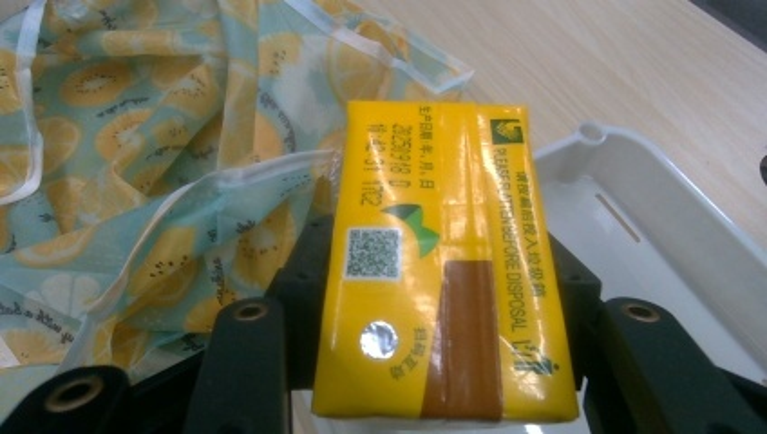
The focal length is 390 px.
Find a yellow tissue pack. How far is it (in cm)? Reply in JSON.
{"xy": [444, 340], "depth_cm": 6.8}
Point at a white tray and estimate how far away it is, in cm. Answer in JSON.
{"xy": [670, 255], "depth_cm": 22.0}
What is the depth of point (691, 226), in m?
0.205
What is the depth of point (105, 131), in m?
0.259
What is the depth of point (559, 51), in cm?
30.7
